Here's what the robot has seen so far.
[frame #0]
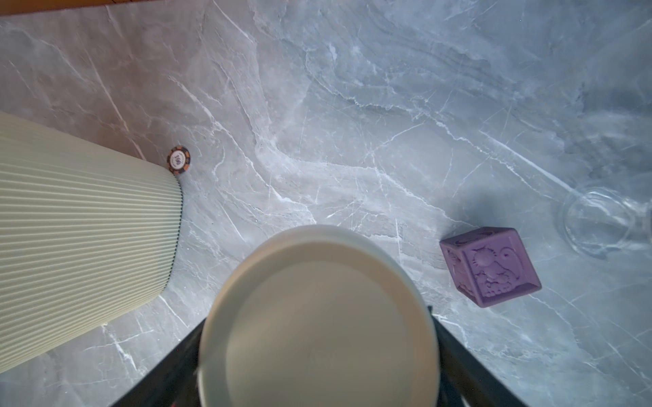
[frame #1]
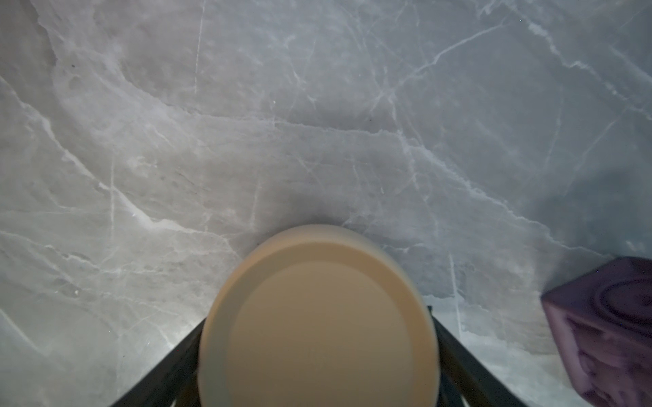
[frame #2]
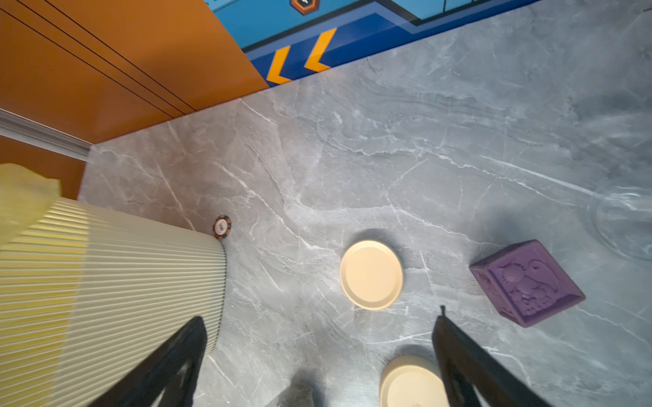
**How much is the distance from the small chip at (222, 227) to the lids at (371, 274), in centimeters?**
27.6 cm

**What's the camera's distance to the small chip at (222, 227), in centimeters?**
41.5 cm

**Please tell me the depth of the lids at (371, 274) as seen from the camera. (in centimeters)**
29.1 cm

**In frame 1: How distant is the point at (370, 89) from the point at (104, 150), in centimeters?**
13.5 cm

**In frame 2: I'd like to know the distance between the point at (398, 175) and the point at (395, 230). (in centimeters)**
7.4 cm

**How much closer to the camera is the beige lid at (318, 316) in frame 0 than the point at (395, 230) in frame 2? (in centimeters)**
23.5 cm

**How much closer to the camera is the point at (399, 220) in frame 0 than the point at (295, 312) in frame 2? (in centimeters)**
5.0 cm

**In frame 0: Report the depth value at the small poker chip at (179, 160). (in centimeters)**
35.2 cm

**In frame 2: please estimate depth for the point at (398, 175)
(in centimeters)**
32.6 cm

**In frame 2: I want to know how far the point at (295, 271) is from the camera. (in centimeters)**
34.8 cm

